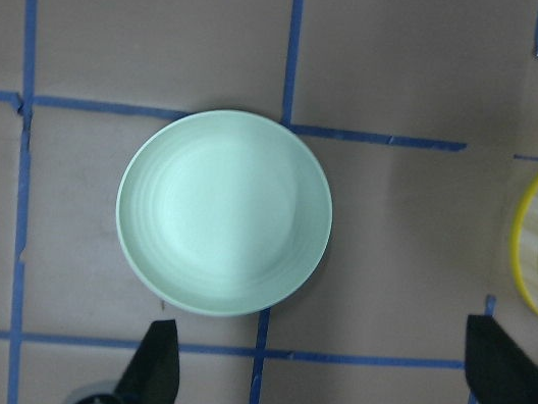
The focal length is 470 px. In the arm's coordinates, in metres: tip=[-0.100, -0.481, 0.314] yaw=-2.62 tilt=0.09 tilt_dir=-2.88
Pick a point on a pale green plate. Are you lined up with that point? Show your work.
Pale green plate: at (223, 203)
Going straight down, the gripper lands at: (270, 177)
Offset right in the picture ≈ -0.048 m
Offset up in the picture ≈ -0.025 m
Picture right, in the arm's axes = (cos(yaw), sin(yaw)) = (cos(-2.62), sin(-2.62)) = (-0.867, -0.498)
Picture up, in the arm's axes = (-sin(yaw), cos(yaw)) = (0.498, -0.867)
Move = offset right × picture right + offset up × picture up = -0.048 × (-0.867, -0.498) + (-0.025) × (0.498, -0.867) = (0.029, 0.046) m
Goal = tip + move = (-0.100, -0.481) + (0.029, 0.046) = (-0.071, -0.435) m
Length of the move = √(0.029² + 0.046²) = 0.054 m
Lined up (within 0.02 m)? 0.054 ≥ 0.02, so no
